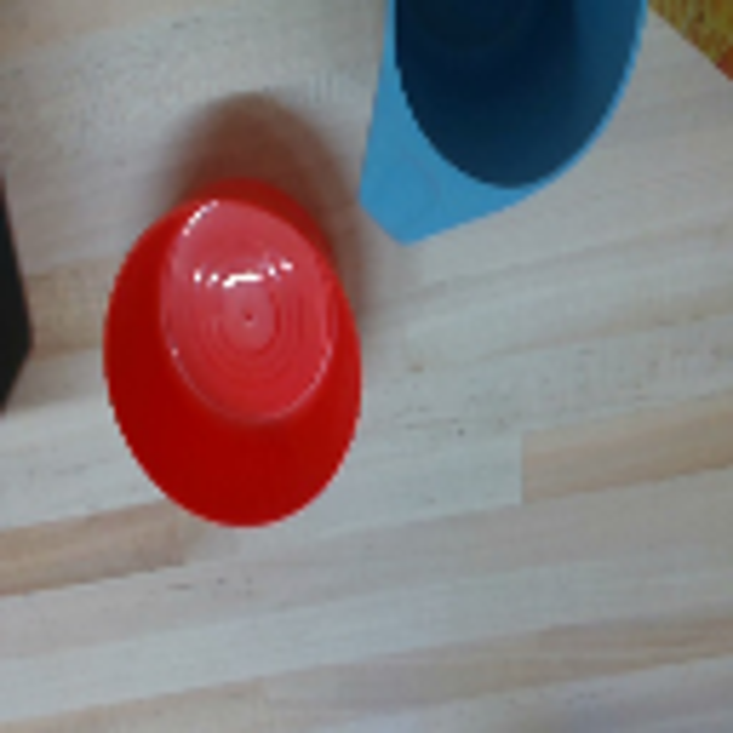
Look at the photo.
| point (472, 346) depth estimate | 370mm |
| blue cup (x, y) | (506, 111) |
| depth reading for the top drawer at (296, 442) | top drawer not visible |
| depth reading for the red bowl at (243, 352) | 368mm |
